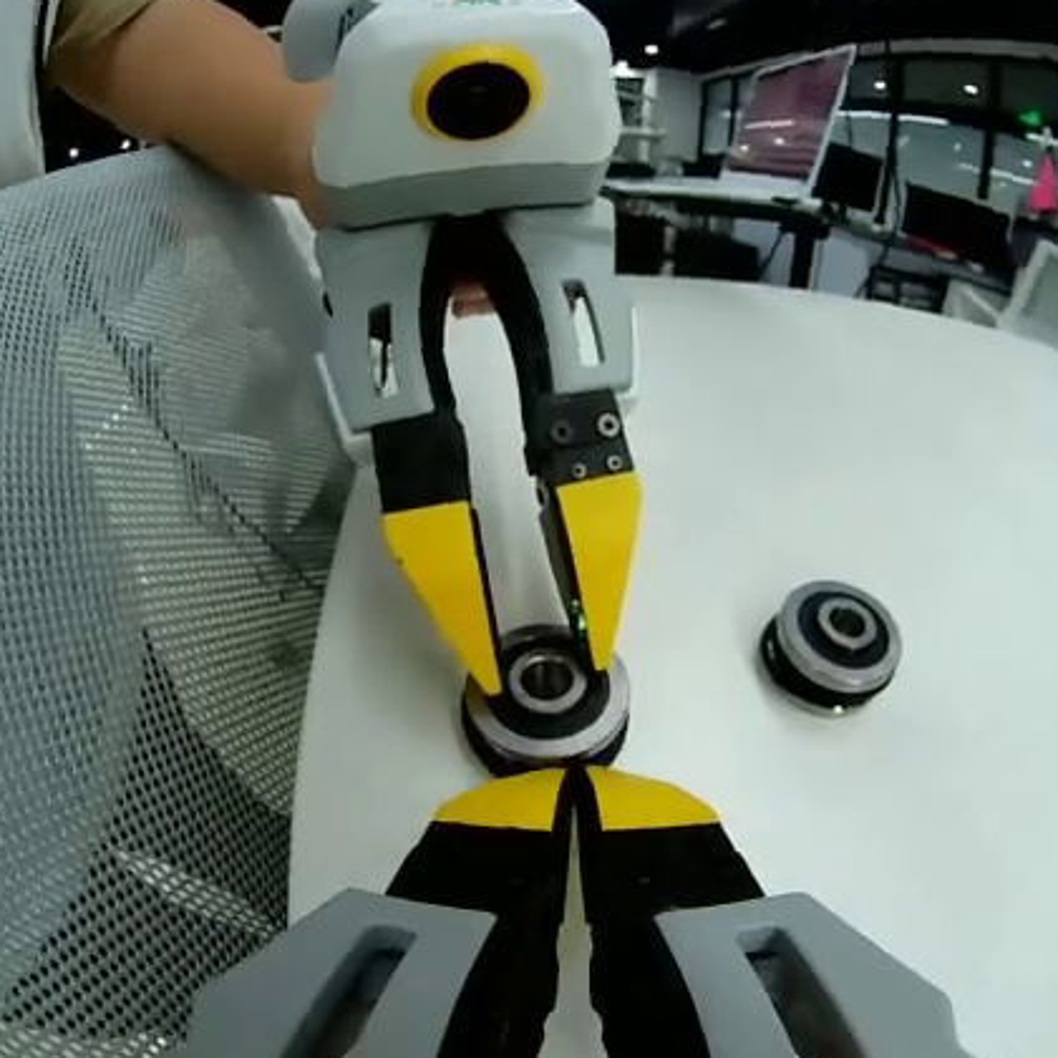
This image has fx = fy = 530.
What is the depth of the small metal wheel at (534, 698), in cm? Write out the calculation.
Actual size ≈ 4.1 cm
Opposite edges: (462, 706), (628, 689)
Apparent size = √((628 − 462)² + (706 − 689)²) = 167 px
Distance from the camera = focal length × actual size ÷ apparent size = 530 × 4.1 ÷ 167 = 13.0 cm
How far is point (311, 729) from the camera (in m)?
0.125
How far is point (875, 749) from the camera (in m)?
0.129
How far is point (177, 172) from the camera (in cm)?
16.0
